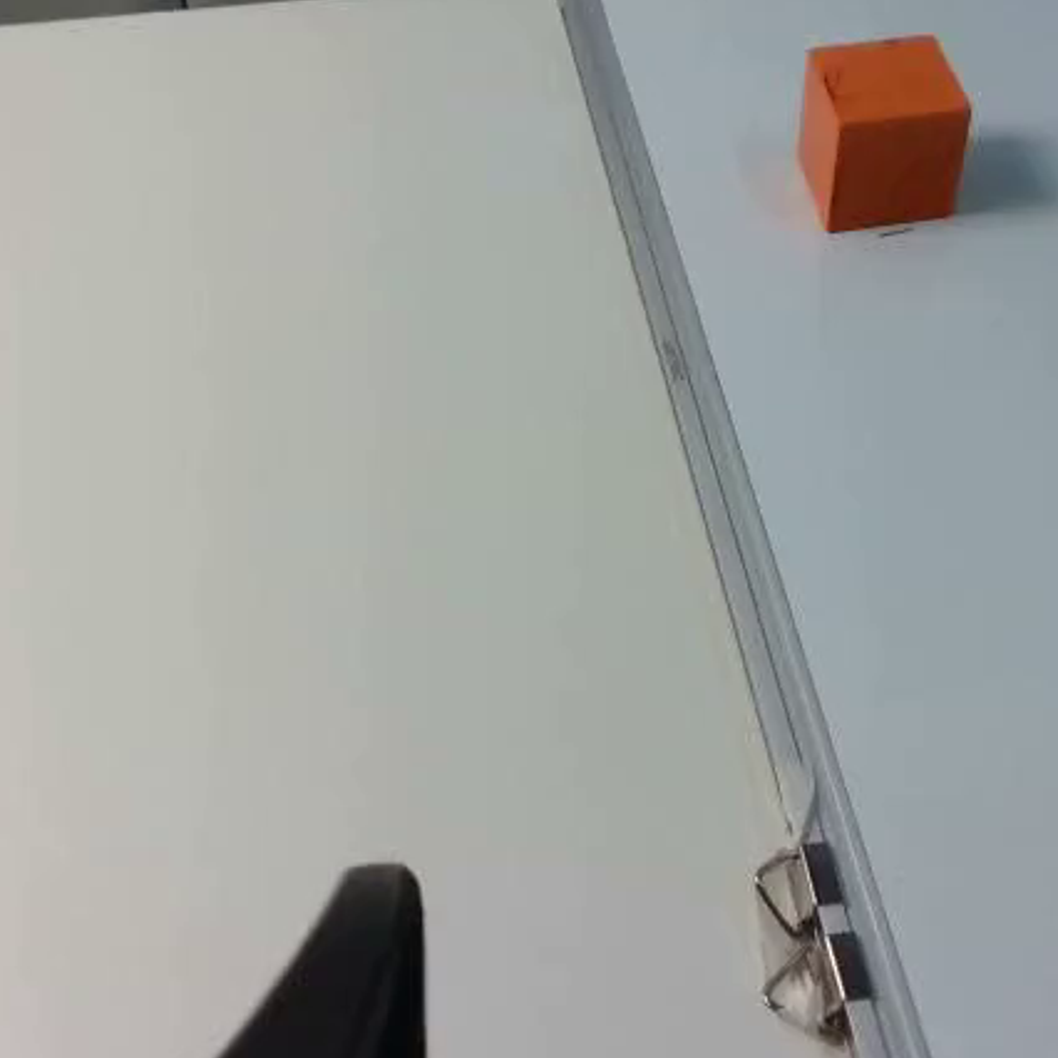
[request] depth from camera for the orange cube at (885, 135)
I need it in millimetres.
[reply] Its depth is about 570 mm.
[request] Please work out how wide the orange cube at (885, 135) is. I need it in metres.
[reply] Roughly 0.067 m.
